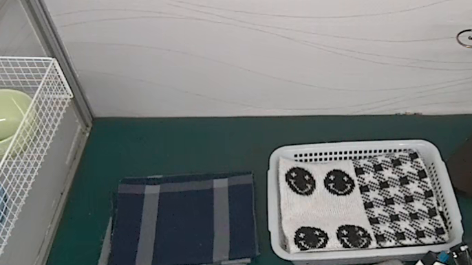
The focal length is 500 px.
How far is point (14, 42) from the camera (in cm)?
96.8
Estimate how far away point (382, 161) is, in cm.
102.2
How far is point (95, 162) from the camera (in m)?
1.17
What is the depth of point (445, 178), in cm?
99.2
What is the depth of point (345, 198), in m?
0.98
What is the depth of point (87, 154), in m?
1.17
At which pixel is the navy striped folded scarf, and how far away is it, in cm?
(155, 222), 101.3 cm
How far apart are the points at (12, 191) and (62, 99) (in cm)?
19.4
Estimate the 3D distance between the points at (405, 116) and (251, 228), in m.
0.50
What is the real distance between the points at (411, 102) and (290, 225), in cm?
50.5
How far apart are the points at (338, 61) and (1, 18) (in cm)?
66.0
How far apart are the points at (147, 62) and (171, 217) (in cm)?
36.8
